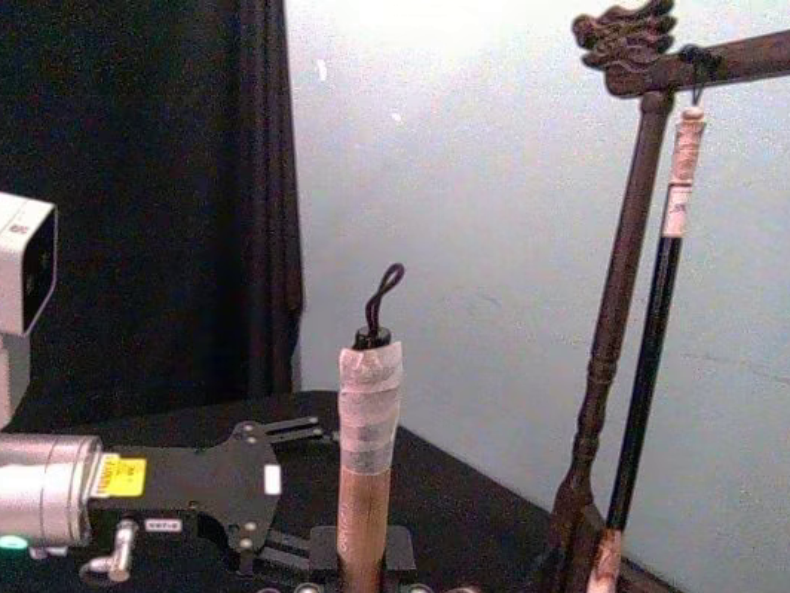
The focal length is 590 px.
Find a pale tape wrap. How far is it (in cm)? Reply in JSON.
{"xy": [370, 372], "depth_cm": 11.7}
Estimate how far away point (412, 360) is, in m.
0.70
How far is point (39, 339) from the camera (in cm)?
81.2
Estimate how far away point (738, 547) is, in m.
0.40
